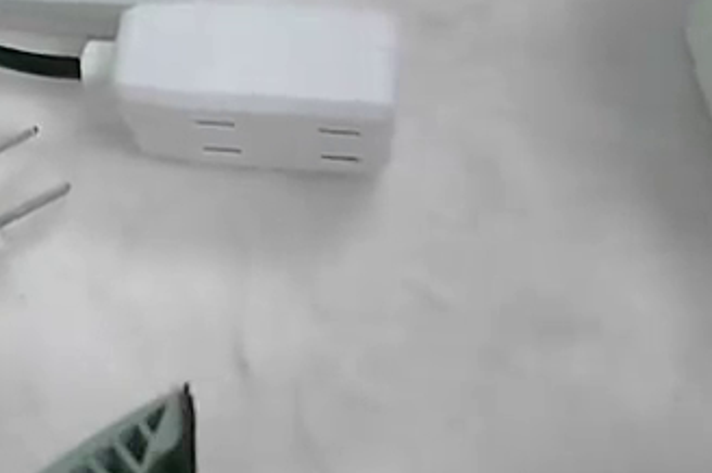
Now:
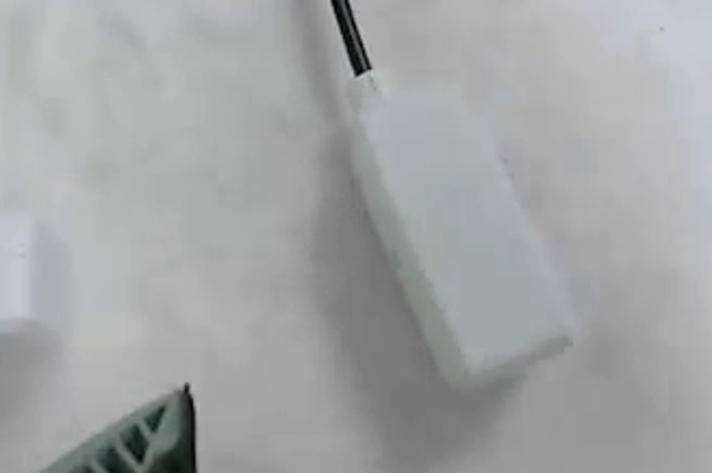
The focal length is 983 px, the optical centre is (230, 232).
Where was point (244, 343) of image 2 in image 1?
[558, 191]
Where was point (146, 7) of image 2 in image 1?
out of view
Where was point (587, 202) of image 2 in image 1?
out of view
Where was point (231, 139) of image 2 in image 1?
out of view
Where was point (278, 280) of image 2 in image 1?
[599, 134]
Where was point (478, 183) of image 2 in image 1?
out of view
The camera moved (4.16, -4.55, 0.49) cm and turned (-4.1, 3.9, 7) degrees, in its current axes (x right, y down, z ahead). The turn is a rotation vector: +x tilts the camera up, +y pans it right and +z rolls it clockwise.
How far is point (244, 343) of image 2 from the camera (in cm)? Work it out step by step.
Same point in image 1: (558, 191)
Lens distortion: small
Without the rotation = (558, 191) rotated by (4.1, -3.9, -7) degrees = (476, 87)
Disparity in y = 87 - 343 = -256 px
Pixels from centre = 87 - 232 = -145 px
Depth = (focal length * move down - pixels from centre * move ahead) / disparity = (983 * (-4.55) - (-145) * 0.49) / (-256) = (-4472.65 - (-71.05)) / (-256) = -4401.6 / (-256) = 17.2 cm
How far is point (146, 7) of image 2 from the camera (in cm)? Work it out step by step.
Same point in image 1: out of view, so can't triangulate
Depth by eye ≈ 17.3 cm
